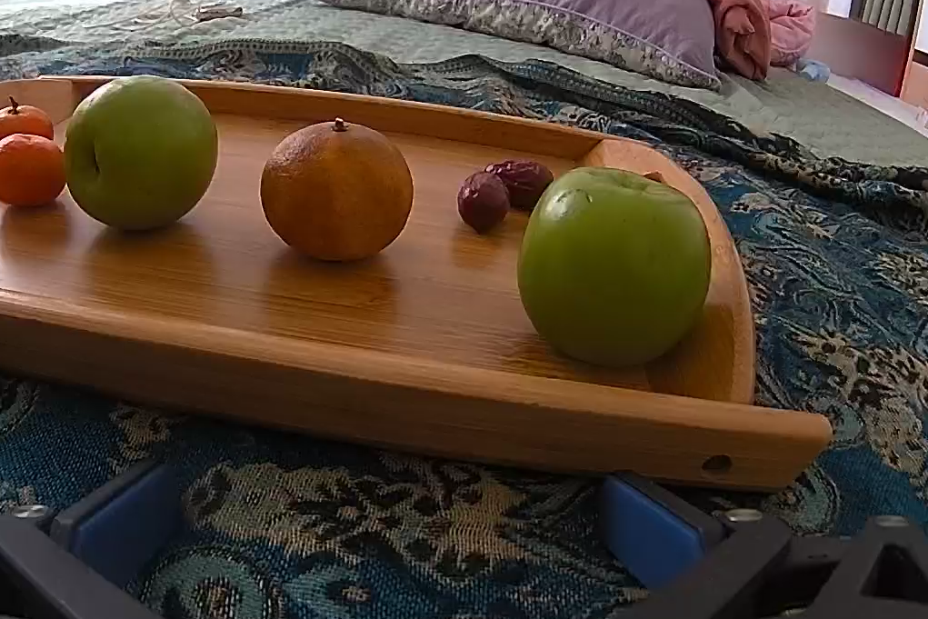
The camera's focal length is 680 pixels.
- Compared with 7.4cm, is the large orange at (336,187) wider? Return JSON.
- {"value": false}
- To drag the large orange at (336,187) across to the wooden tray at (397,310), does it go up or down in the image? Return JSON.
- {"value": "down"}
